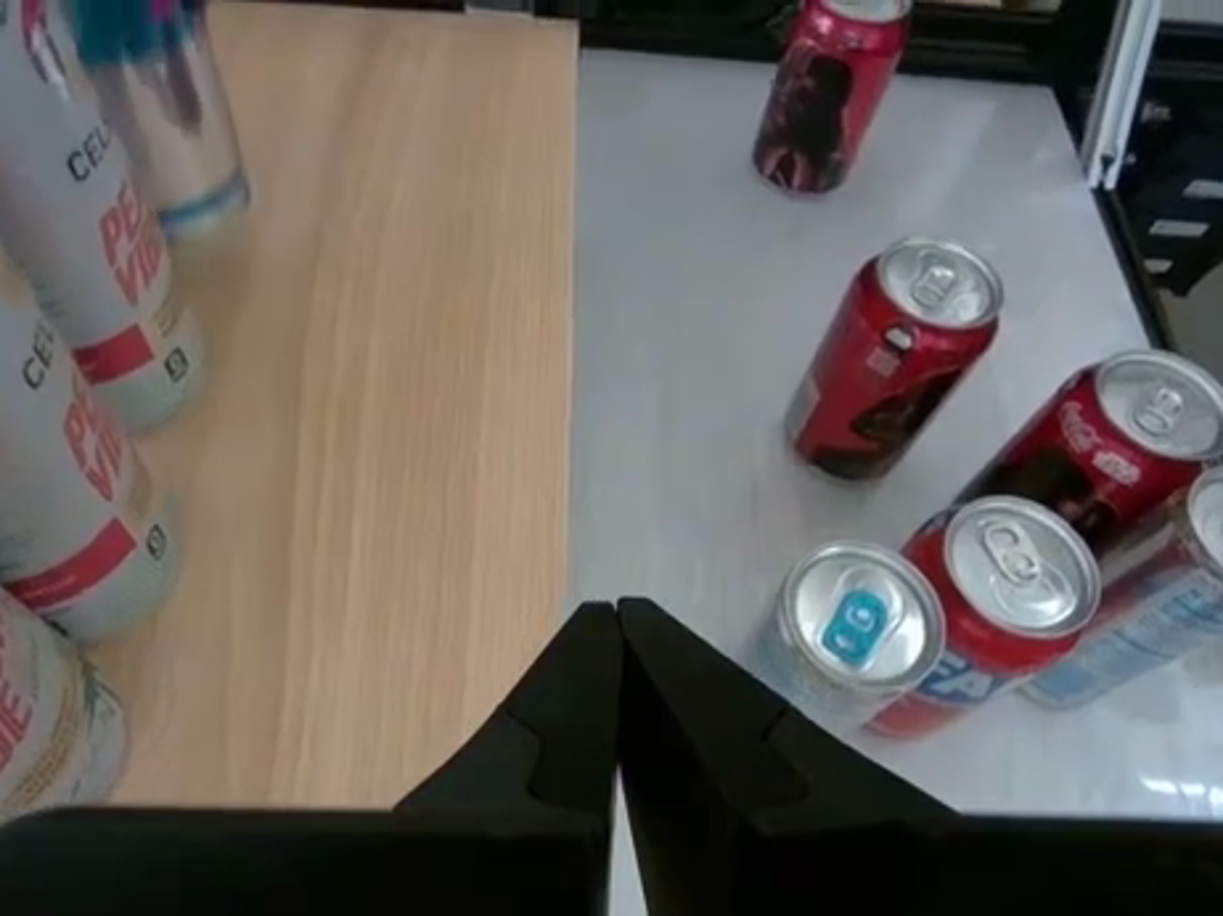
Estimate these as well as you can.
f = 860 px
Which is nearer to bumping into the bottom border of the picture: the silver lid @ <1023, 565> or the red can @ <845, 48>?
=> the silver lid
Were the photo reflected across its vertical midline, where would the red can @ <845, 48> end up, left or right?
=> left
